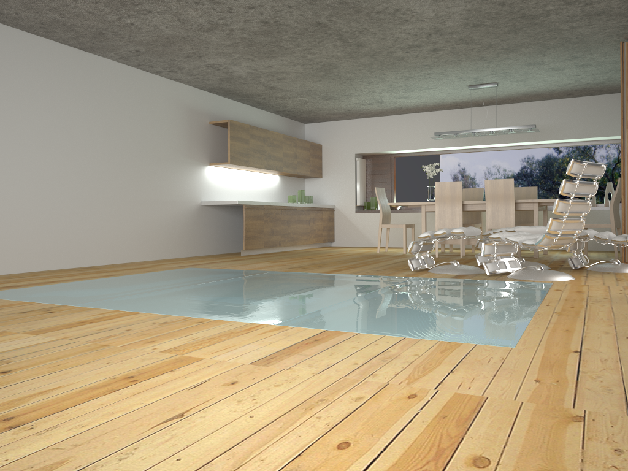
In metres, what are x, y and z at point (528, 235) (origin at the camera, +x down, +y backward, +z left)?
(0.14, -4.73, -1.86)

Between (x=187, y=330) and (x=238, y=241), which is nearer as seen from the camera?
(x=187, y=330)

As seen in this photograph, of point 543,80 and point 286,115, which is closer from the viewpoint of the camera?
point 543,80

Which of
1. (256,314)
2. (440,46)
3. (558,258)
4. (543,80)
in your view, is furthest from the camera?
(543,80)

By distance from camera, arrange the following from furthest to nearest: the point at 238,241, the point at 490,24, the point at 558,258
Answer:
the point at 238,241 → the point at 558,258 → the point at 490,24

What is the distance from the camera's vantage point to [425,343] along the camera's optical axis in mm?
2239

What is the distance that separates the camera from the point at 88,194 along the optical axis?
6.21 m

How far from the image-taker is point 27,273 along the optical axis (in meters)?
5.38

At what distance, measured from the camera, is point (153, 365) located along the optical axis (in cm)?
192

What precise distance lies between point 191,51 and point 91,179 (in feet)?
6.13

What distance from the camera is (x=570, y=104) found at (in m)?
8.74

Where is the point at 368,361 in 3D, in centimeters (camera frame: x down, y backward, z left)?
(51, -195, -20)

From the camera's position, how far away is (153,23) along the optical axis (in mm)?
5327

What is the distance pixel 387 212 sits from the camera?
8.54 meters

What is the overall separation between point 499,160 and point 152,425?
9.21 m

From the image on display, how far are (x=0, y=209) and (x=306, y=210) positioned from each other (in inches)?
205

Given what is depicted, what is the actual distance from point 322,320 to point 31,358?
51.8 inches

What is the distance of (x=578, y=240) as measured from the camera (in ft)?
18.0

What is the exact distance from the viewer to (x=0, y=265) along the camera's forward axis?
5.27m

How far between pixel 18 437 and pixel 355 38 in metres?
5.26

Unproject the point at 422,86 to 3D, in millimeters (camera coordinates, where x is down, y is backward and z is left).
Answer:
(-1932, -7897, -1572)

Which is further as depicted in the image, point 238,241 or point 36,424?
point 238,241

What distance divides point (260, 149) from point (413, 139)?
292 cm
